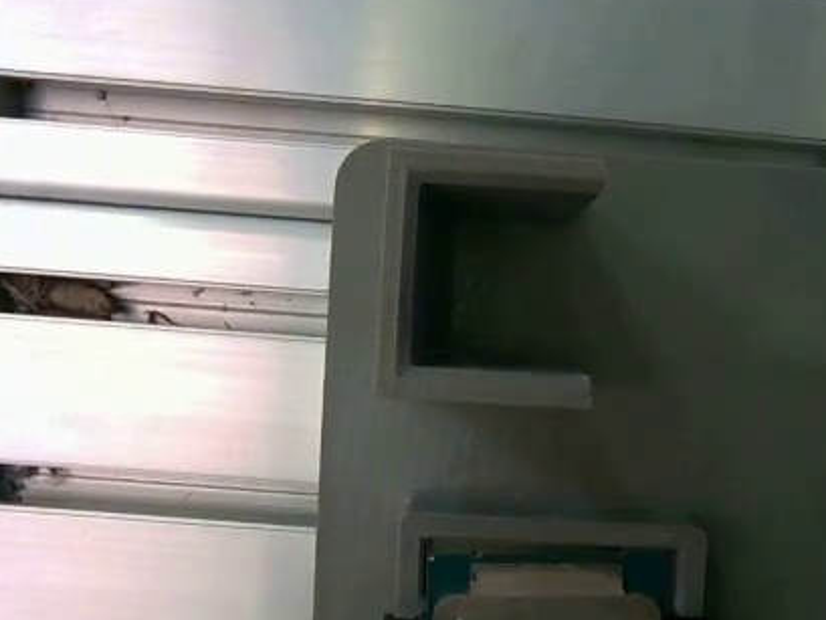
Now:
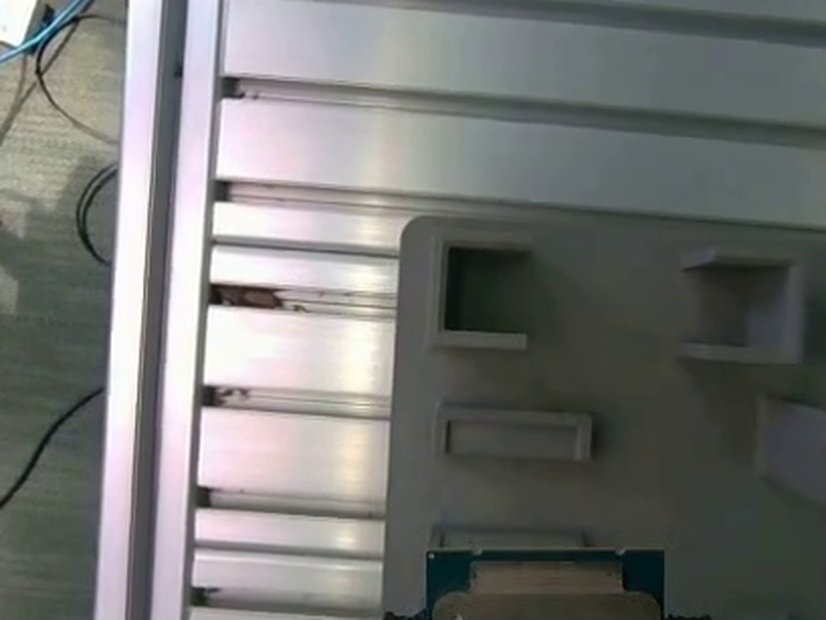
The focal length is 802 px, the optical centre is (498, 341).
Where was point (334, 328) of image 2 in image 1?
[218, 353]
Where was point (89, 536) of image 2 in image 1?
hidden
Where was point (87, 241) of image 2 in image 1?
hidden
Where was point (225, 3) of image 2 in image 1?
out of view
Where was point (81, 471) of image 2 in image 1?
hidden
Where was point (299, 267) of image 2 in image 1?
[152, 241]
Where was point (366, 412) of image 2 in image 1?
[277, 511]
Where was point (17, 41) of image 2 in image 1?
out of view
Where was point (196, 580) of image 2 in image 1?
out of view
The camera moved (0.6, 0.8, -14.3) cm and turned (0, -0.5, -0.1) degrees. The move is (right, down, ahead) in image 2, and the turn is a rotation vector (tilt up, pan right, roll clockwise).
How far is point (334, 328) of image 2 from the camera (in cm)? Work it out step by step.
Same point in image 1: (218, 353)
Lens distortion: small
Without the rotation = (218, 353) rotated by (0, 0.5, 0.1) degrees = (226, 352)
Shift in x = 226 − 334 = -108 px
Pixels from centre = 226 − 498 = -272 px
Depth = (focal length × move right − pixels from centre × move ahead) / shift = (802 × 0.6 − (-272) × (-14.3)) / (-108) = (481.2 − 3889.6) / (-108) = -3408.4 / (-108) = 31.6 cm
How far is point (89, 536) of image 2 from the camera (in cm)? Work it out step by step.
Same point in image 1: hidden, so can't triangulate
Estimated depth ≈ 113.4 cm
